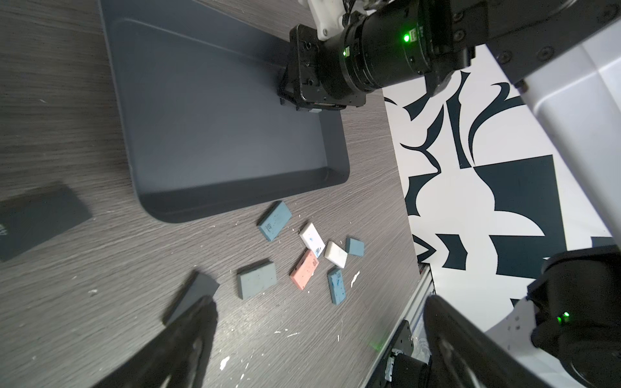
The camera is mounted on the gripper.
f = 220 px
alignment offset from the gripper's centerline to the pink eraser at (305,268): left by 1.5 centimeters and down by 14.5 centimeters
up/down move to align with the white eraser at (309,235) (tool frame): down by 11.4 centimeters
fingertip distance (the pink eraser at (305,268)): 21.6 centimeters
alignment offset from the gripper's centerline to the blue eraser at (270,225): left by 5.6 centimeters and down by 7.3 centimeters
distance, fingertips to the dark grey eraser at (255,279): 17.3 centimeters
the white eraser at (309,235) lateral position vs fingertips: left by 1.0 centimeters
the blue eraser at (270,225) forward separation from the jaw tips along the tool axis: 15.7 centimeters
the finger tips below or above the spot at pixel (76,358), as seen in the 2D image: above
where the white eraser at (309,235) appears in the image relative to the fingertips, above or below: above
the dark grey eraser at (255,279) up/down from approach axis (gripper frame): down by 11.1 centimeters
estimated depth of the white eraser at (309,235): 31.6 centimeters
